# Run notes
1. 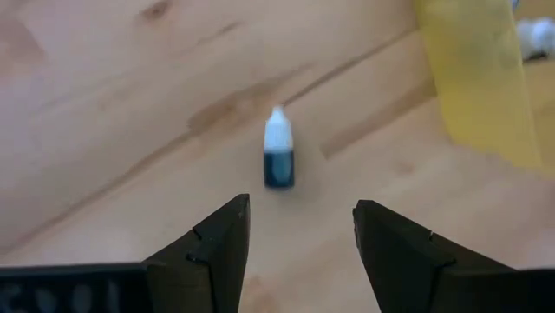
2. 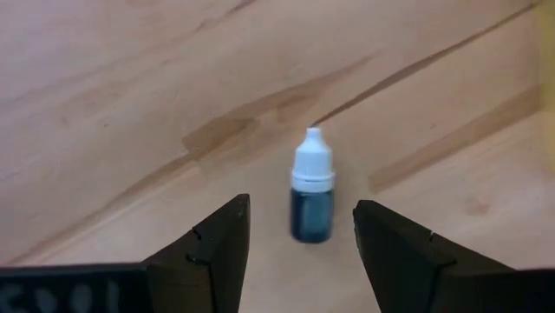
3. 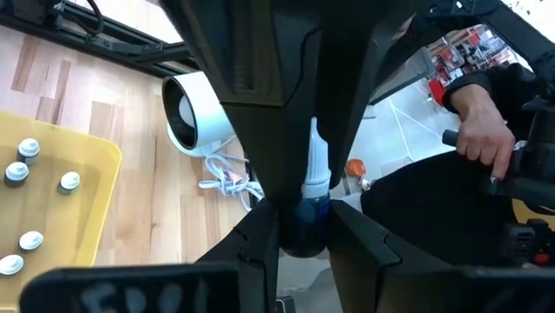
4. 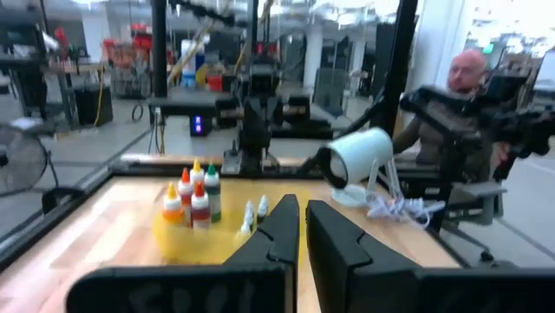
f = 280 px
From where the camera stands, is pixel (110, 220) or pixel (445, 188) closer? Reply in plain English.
In the depth comparison of pixel (110, 220) and pixel (445, 188), the closer one is pixel (110, 220).

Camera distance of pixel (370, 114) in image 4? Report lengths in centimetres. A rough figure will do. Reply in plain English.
The range from the camera to pixel (370, 114) in image 4 is 76 centimeters.

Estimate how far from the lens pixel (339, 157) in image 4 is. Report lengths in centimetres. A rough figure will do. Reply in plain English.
Relative to the camera, pixel (339, 157) in image 4 sits at a depth of 62 centimeters.

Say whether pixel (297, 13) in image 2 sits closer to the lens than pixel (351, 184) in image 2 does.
yes

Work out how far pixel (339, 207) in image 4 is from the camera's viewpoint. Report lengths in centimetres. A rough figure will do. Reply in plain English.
The distance from the camera to pixel (339, 207) in image 4 comes out to 57 centimeters.

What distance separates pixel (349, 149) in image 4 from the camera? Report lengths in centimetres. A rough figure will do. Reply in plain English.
Pixel (349, 149) in image 4 has a depth from the camera of 62 centimeters.

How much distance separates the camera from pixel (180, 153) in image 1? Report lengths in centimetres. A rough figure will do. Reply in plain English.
The distance from the camera to pixel (180, 153) in image 1 comes out to 18 centimeters.

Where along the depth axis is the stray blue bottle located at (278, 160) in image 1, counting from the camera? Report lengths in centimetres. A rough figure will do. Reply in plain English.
From the lens, the stray blue bottle located at (278, 160) in image 1 is about 17 centimeters away.

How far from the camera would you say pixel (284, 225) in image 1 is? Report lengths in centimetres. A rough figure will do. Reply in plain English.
The z-distance from the camera to pixel (284, 225) in image 1 is 19 centimeters.

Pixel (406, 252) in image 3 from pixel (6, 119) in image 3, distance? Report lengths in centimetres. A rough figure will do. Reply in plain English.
Pixel (6, 119) in image 3 lies at a distance from pixel (406, 252) in image 3 of about 44 centimeters.

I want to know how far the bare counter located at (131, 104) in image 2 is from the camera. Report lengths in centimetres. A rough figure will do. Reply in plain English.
The distance from the camera to the bare counter located at (131, 104) in image 2 is 12 centimeters.

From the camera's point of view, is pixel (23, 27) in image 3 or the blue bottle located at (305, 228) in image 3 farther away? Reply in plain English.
Checking the blue bottle located at (305, 228) in image 3 against pixel (23, 27) in image 3, the farther from the camera turns out to be pixel (23, 27) in image 3.

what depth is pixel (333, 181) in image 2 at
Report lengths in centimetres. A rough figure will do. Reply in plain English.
The photo places pixel (333, 181) in image 2 at a depth of 12 centimeters.

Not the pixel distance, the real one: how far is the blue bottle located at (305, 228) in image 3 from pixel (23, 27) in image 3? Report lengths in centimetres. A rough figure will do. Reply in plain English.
The blue bottle located at (305, 228) in image 3 and pixel (23, 27) in image 3 are 50 centimeters apart.

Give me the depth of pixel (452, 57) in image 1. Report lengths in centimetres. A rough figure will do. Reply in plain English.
The camera is separated from pixel (452, 57) in image 1 by 16 centimeters.

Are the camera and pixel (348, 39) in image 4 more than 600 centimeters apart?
no

